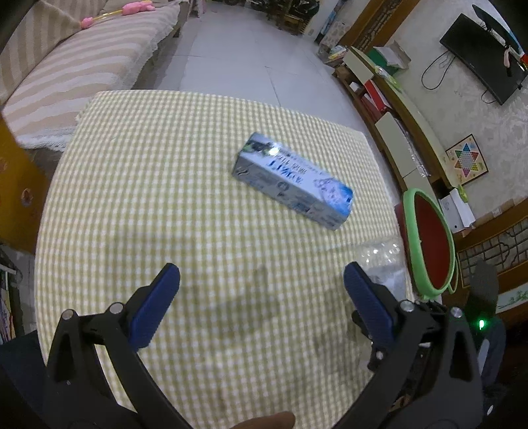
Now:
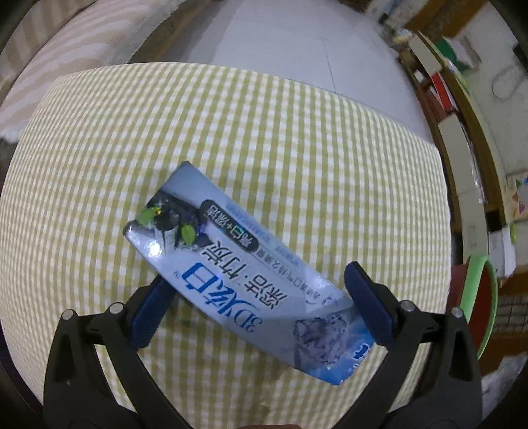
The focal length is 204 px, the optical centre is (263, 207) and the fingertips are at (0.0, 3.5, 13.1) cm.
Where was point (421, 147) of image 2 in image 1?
[352, 137]
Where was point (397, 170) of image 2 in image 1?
[337, 157]
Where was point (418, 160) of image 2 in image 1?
[350, 145]
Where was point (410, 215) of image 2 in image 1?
[355, 189]
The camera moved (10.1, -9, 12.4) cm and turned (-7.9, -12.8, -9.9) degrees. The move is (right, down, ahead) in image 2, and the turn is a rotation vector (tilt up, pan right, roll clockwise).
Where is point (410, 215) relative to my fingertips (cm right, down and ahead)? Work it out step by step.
Match in image 1: (355, 189)
Lens distortion: too large to triangulate
Depth ≈ 14.7 cm
Right of the camera ≈ 13.1 cm
Down from the camera ≈ 0.7 cm
Offset = (right, down, depth) − fingertips = (13.1, 0.7, 14.7) − (0.0, 3.5, 13.1) = (13.1, -2.8, 1.6) cm
Is that point where the fingertips would close? no
